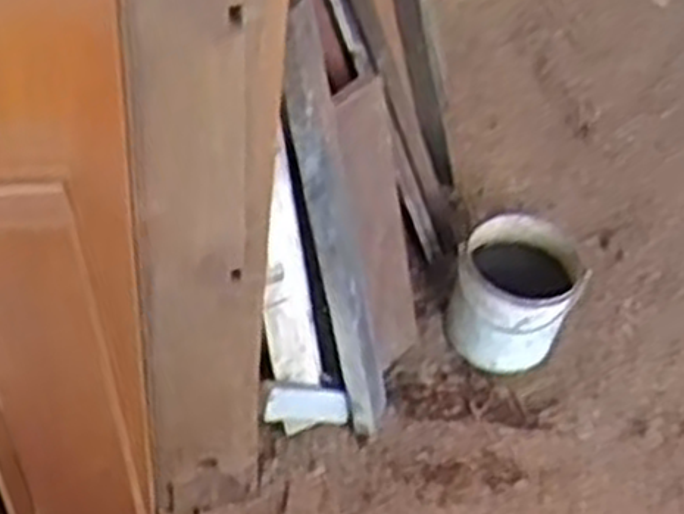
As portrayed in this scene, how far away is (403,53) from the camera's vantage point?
172.1 centimetres

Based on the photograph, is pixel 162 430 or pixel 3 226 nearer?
pixel 3 226

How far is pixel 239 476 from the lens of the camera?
5.028 ft

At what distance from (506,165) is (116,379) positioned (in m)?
0.978

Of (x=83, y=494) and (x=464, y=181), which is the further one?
(x=464, y=181)

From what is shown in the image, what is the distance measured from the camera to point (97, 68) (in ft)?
3.480

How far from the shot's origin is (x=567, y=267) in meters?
1.715

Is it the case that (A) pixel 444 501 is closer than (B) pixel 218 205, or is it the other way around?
(B) pixel 218 205

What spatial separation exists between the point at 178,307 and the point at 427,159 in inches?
25.50

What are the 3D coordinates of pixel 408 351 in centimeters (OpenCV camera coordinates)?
(10.0, 14.9, 176.4)

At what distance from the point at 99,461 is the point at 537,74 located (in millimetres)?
1184

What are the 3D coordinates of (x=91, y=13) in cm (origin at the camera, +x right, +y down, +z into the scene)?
(-23.4, -22.6, 102.5)

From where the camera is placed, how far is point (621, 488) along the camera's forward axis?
166.9 centimetres

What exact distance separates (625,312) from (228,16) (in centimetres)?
104.3

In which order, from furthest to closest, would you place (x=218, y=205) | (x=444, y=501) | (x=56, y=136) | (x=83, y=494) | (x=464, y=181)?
(x=464, y=181) → (x=444, y=501) → (x=83, y=494) → (x=218, y=205) → (x=56, y=136)

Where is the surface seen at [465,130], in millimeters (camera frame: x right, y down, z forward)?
(217, -226, 2056)

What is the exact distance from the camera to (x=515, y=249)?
1727 mm

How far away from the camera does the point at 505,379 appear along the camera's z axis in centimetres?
177.6

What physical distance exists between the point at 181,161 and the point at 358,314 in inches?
19.96

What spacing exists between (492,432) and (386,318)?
0.771 feet

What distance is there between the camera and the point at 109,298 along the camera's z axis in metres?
1.242

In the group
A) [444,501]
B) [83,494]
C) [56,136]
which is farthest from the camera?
[444,501]

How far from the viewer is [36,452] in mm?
1357
